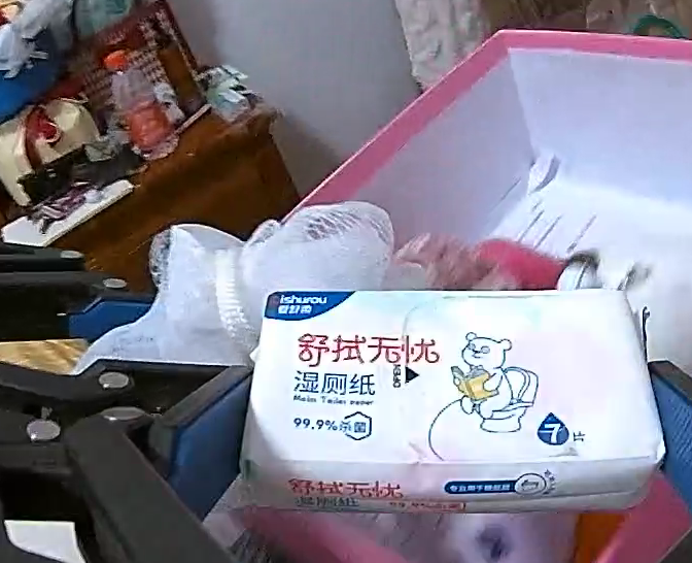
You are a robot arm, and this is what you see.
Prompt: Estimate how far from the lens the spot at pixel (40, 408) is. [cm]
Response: ~14.6 centimetres

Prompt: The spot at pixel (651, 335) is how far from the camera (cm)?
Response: ~28.6 centimetres

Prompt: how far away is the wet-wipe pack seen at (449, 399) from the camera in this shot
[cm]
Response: ~13.3 centimetres

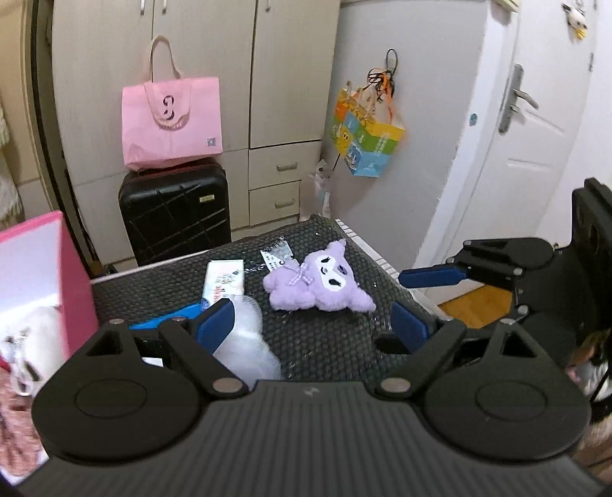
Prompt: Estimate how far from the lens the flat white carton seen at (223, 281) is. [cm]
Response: ~30.1 centimetres

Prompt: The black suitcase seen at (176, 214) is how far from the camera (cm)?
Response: ~78.9 centimetres

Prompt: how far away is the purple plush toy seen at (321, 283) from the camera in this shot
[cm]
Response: ~29.8 centimetres

